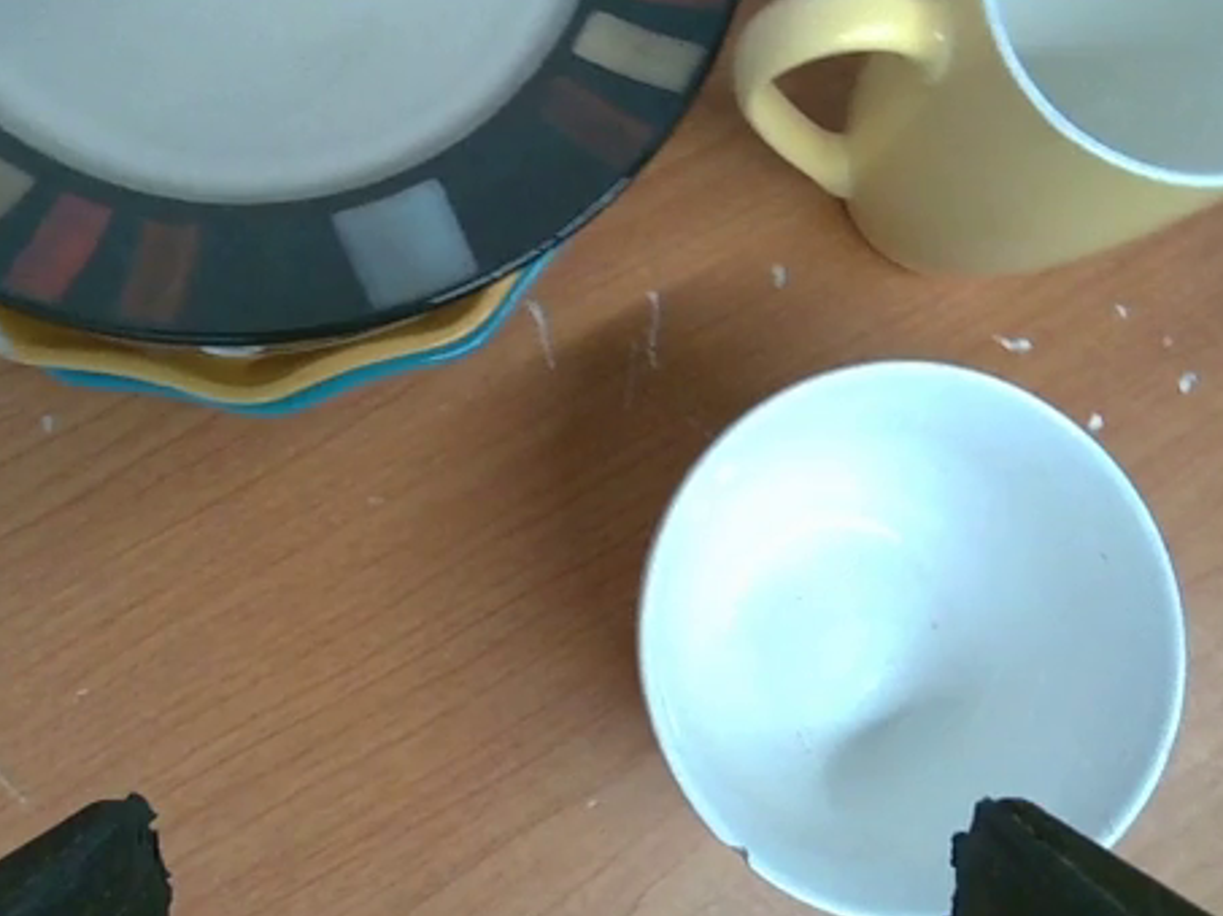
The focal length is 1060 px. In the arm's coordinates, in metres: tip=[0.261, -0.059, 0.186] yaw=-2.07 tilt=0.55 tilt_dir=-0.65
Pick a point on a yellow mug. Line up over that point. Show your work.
Yellow mug: at (1094, 74)
Spot straight below the gripper: (495, 697)
Offset right in the image ≈ 0.147 m
Offset up in the image ≈ 0.152 m
Image right, in the arm's axes = (cos(yaw), sin(yaw)) = (cos(-2.07), sin(-2.07)) = (-0.479, -0.878)
Image up, in the arm's axes = (-sin(yaw), cos(yaw)) = (0.878, -0.479)
Move = offset right * image right + offset up * image up = 0.147 * (-0.479, -0.878) + 0.152 * (0.878, -0.479) = (0.063, -0.202) m
Target = tip + move = (0.261, -0.059) + (0.063, -0.202) = (0.324, -0.261) m
Distance to move = sqrt(0.063^2 + (-0.202)^2) = 0.212 m
Lined up already (within 0.02 m)? 0.212 >= 0.02, so no
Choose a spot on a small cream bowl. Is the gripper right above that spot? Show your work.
Small cream bowl: at (905, 628)
Spot straight below the gripper: (495, 697)
Offset right in the image ≈ 0.106 m
Offset up in the image ≈ 0.016 m
Image right, in the arm's axes = (cos(yaw), sin(yaw)) = (cos(-2.07), sin(-2.07)) = (-0.479, -0.878)
Image up, in the arm's axes = (-sin(yaw), cos(yaw)) = (0.878, -0.479)
Move = offset right * image right + offset up * image up = 0.106 * (-0.479, -0.878) + 0.016 * (0.878, -0.479) = (-0.037, -0.101) m
Target = tip + move = (0.261, -0.059) + (-0.037, -0.101) = (0.224, -0.160) m
Distance to move = sqrt((-0.037)^2 + (-0.101)^2) = 0.108 m
Lined up (within 0.02 m)? 0.108 >= 0.02, so no
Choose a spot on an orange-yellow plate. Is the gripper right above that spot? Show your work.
Orange-yellow plate: at (271, 366)
Spot straight below the gripper: (495, 697)
Offset right in the image ≈ -0.050 m
Offset up in the image ≈ 0.074 m
Image right, in the arm's axes = (cos(yaw), sin(yaw)) = (cos(-2.07), sin(-2.07)) = (-0.479, -0.878)
Image up, in the arm's axes = (-sin(yaw), cos(yaw)) = (0.878, -0.479)
Move = offset right * image right + offset up * image up = -0.050 * (-0.479, -0.878) + 0.074 * (0.878, -0.479) = (0.089, 0.008) m
Target = tip + move = (0.261, -0.059) + (0.089, 0.008) = (0.350, -0.051) m
Distance to move = sqrt(0.089^2 + 0.008^2) = 0.089 m
Lined up (within 0.02 m)? 0.089 >= 0.02, so no
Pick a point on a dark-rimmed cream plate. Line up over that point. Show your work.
Dark-rimmed cream plate: at (230, 20)
Spot straight below the gripper: (495, 697)
Offset right in the image ≈ -0.060 m
Offset up in the image ≈ 0.150 m
Image right, in the arm's axes = (cos(yaw), sin(yaw)) = (cos(-2.07), sin(-2.07)) = (-0.479, -0.878)
Image up, in the arm's axes = (-sin(yaw), cos(yaw)) = (0.878, -0.479)
Move = offset right * image right + offset up * image up = -0.060 * (-0.479, -0.878) + 0.150 * (0.878, -0.479) = (0.160, -0.019) m
Target = tip + move = (0.261, -0.059) + (0.160, -0.019) = (0.421, -0.078) m
Distance to move = sqrt(0.160^2 + (-0.019)^2) = 0.161 m
Lined up already (within 0.02 m)? 0.161 >= 0.02, so no
